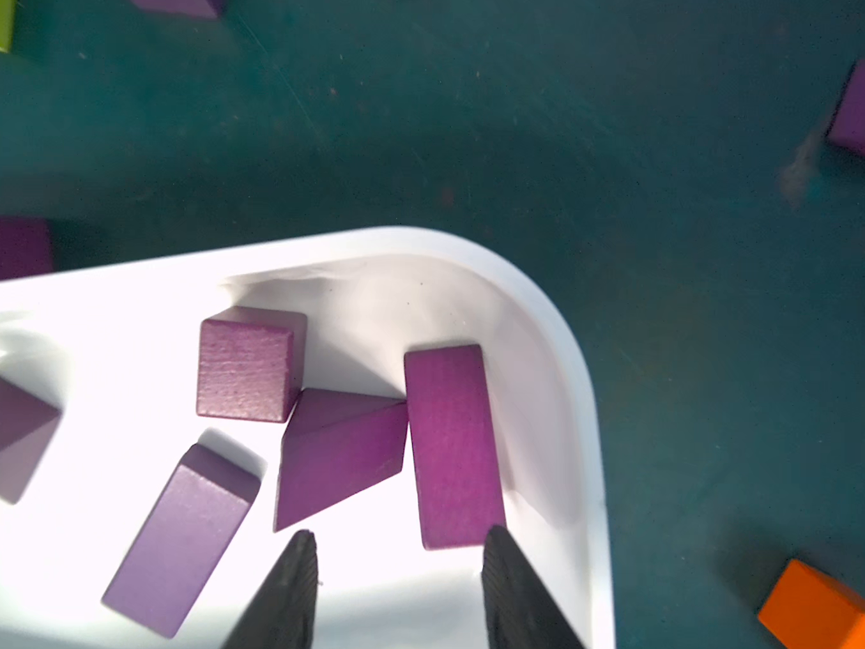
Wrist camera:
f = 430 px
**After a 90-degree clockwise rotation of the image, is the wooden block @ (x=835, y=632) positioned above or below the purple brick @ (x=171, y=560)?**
below

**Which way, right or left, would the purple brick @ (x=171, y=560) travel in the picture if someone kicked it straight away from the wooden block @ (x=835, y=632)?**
left

